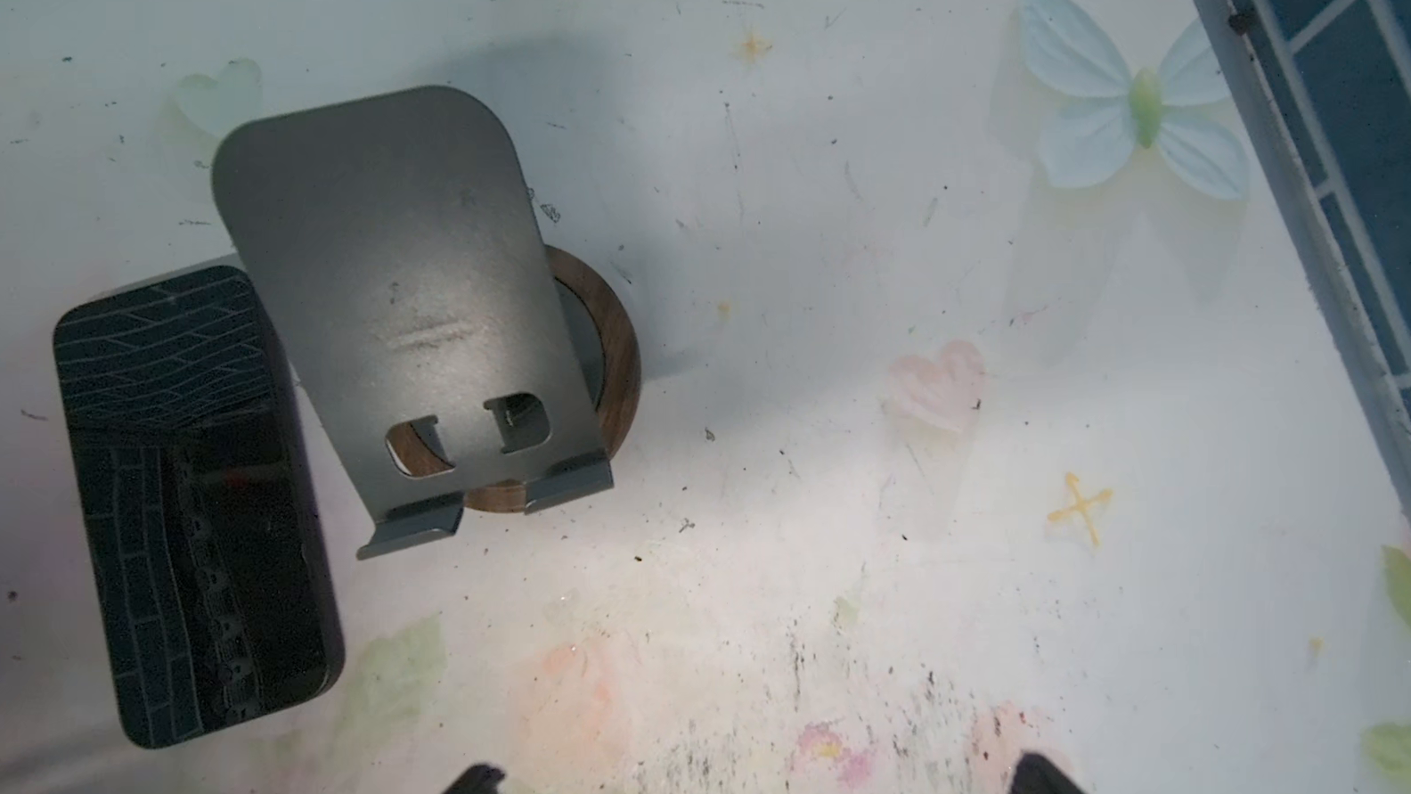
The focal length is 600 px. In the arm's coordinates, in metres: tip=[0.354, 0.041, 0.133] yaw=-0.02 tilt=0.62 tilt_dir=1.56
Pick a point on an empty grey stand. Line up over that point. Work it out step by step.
Empty grey stand: at (395, 305)
Going straight down, the gripper lands at: (745, 655)
Error right in the picture ~ -0.088 m
Error up in the picture ~ 0.093 m
Picture right, in the arm's axes = (cos(yaw), sin(yaw)) = (cos(-0.02), sin(-0.02)) = (1.000, -0.020)
Picture up, in the arm's axes = (-sin(yaw), cos(yaw)) = (0.020, 1.000)
Move = error right * picture right + error up * picture up = -0.088 * (1.000, -0.020) + 0.093 * (0.020, 1.000) = (-0.086, 0.095) m
New position = tip + move = (0.354, 0.041) + (-0.086, 0.095) = (0.268, 0.136) m
Distance to move = sqrt((-0.086)**2 + 0.095**2) = 0.128 m
Lined up before the move (within 0.02 m)? 0.128 >= 0.02, so no
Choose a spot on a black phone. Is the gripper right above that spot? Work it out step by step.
Black phone: at (192, 508)
Going straight down, the gripper lands at: (745, 655)
Error right in the picture ~ -0.192 m
Error up in the picture ~ 0.050 m
Picture right, in the arm's axes = (cos(yaw), sin(yaw)) = (cos(-0.02), sin(-0.02)) = (1.000, -0.020)
Picture up, in the arm's axes = (-sin(yaw), cos(yaw)) = (0.020, 1.000)
Move = error right * picture right + error up * picture up = -0.192 * (1.000, -0.020) + 0.050 * (0.020, 1.000) = (-0.191, 0.054) m
New position = tip + move = (0.354, 0.041) + (-0.191, 0.054) = (0.163, 0.095) m
Distance to move = sqrt((-0.191)**2 + 0.054**2) = 0.198 m
Lined up (within 0.02 m)? 0.198 >= 0.02, so no
